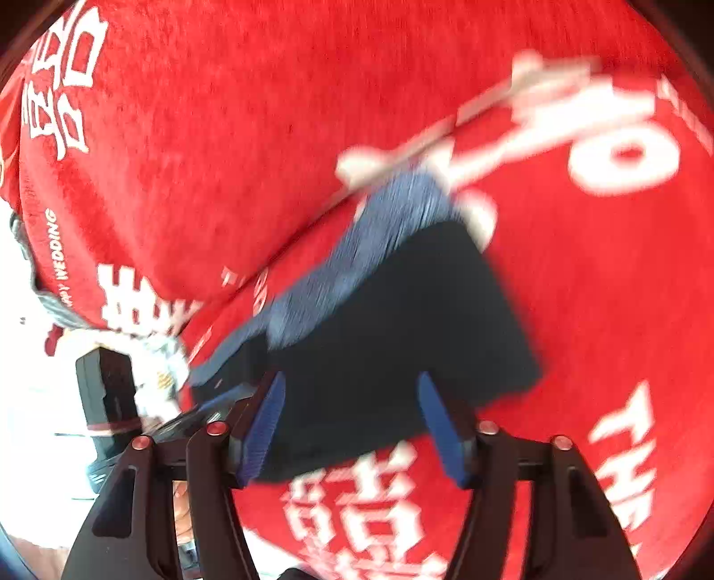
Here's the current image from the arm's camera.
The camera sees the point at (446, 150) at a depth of 22.2 cm.
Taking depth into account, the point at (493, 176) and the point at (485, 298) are 10.6 cm apart.
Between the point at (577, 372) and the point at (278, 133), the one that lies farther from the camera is the point at (278, 133).
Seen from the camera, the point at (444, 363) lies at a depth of 18.4 cm.
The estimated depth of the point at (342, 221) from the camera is 30.3 cm.
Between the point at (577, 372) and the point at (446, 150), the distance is 21.8 cm.
